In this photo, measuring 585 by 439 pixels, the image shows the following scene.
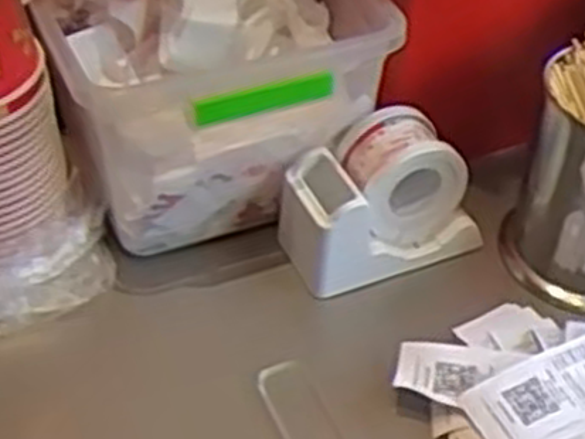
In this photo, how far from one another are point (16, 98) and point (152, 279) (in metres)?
0.19

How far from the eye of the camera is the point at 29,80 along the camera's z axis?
2.408 ft

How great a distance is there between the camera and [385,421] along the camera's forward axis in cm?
72.1

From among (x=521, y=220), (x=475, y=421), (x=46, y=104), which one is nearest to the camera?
(x=475, y=421)

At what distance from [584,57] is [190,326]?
36.5 centimetres

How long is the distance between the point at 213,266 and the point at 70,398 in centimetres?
15.0

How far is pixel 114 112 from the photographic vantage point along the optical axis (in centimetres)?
75.9

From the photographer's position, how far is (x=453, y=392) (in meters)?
0.72

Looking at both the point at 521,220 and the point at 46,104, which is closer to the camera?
the point at 46,104

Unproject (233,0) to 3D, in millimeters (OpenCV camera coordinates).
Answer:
(-48, -176, 821)

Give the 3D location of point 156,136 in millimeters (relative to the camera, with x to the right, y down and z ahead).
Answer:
(-101, -62, 774)

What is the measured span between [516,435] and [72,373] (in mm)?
323

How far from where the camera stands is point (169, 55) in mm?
797

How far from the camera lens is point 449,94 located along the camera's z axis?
3.028 ft

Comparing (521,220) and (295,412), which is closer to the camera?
(295,412)

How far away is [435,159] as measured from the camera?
79.7 centimetres

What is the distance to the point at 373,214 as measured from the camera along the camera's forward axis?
0.79m

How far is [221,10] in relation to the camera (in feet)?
2.65

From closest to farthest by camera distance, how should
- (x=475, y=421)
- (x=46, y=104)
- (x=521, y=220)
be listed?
(x=475, y=421) → (x=46, y=104) → (x=521, y=220)

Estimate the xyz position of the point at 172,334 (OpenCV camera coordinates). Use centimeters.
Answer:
(-9.0, 8.6, 78.9)

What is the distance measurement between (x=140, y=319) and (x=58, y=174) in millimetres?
126

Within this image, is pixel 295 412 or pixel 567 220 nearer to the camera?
pixel 295 412

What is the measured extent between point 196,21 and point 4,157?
0.18m
